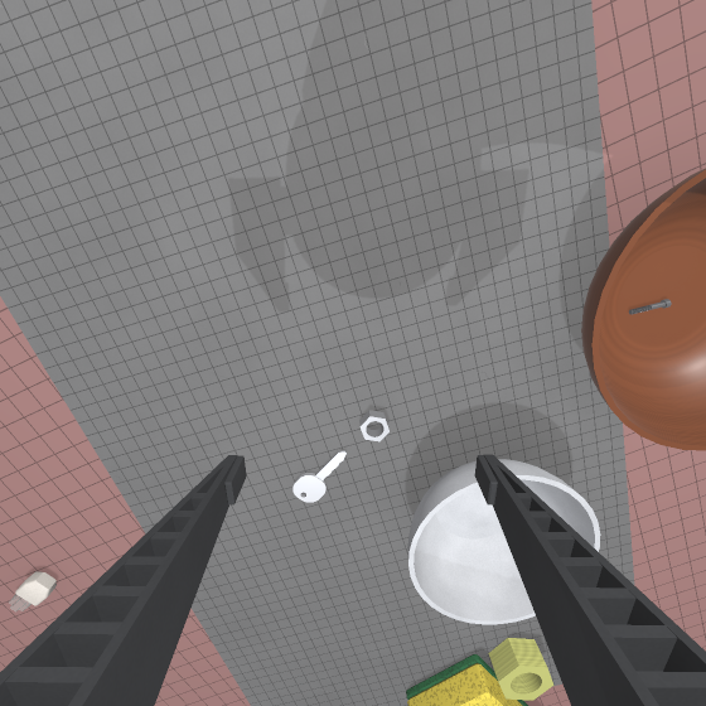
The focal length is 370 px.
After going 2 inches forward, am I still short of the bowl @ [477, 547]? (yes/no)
Yes.
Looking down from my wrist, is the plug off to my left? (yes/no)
Yes.
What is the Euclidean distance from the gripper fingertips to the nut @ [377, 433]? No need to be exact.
4 inches.
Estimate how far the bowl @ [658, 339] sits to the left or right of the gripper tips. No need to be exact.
7 inches to the right.
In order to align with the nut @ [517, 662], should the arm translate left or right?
Right.
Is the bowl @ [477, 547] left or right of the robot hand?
Right.
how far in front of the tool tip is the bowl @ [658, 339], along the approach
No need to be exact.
4 inches.
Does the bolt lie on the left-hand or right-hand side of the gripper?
Right.
